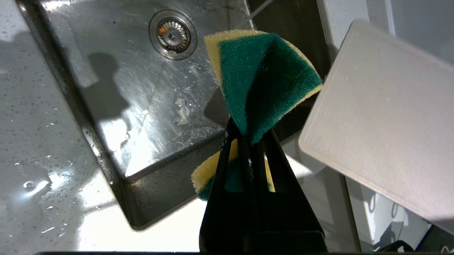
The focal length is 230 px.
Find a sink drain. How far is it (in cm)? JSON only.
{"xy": [171, 30], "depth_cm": 54.3}
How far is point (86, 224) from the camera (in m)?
0.27
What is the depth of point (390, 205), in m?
0.65
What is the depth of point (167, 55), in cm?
54.0
